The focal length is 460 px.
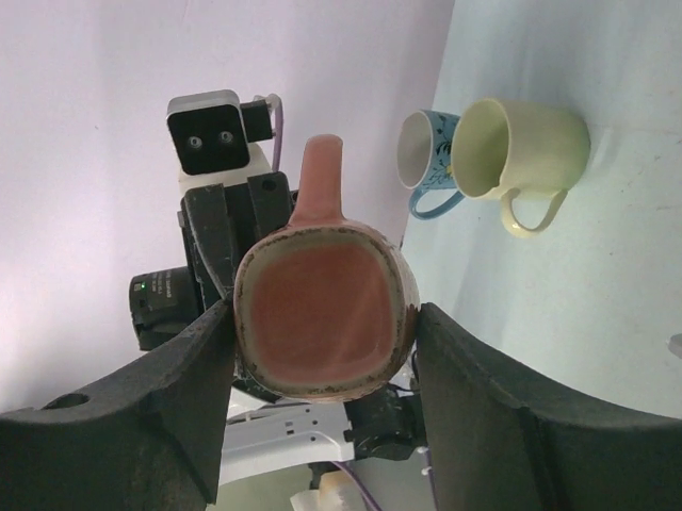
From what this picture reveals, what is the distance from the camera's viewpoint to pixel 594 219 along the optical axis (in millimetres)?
395

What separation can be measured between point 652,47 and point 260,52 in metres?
0.463

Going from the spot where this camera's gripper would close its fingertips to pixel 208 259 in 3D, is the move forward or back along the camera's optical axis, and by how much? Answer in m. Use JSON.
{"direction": "forward", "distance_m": 0.074}

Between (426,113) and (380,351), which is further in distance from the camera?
(426,113)

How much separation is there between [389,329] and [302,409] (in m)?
0.449

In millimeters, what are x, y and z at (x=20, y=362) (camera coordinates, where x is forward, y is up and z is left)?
(724, -173, 516)

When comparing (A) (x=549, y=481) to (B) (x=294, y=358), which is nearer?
(A) (x=549, y=481)

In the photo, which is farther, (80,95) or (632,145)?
(80,95)

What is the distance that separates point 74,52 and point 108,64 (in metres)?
0.040

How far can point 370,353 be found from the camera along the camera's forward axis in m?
0.122

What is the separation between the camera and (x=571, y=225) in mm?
416

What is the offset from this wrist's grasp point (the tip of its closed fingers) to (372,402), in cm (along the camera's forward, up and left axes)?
(38.5, -15.5, -4.0)

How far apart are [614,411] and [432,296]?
596 millimetres

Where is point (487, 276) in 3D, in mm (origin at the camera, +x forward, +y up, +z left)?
(532, -24, -169)

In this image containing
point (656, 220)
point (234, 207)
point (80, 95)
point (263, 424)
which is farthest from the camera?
point (80, 95)

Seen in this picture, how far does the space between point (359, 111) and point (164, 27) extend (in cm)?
29.2

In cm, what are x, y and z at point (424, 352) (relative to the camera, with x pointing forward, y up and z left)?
(12.5, -2.6, -2.3)

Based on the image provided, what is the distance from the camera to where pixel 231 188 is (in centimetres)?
25.2

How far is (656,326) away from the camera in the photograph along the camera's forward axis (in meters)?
0.341

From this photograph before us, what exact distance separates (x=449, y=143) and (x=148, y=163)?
42.9cm

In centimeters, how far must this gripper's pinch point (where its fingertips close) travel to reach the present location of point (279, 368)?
3.1

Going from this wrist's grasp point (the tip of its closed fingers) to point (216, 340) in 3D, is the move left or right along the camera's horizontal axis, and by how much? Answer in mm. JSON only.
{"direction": "left", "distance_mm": 26}

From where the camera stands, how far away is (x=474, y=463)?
8.4 centimetres

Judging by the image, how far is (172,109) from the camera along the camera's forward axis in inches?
9.98

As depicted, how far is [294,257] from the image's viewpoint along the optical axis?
119mm

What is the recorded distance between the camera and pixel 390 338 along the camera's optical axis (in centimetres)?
12.2

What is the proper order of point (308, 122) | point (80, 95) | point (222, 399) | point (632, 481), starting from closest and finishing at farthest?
point (632, 481), point (222, 399), point (80, 95), point (308, 122)
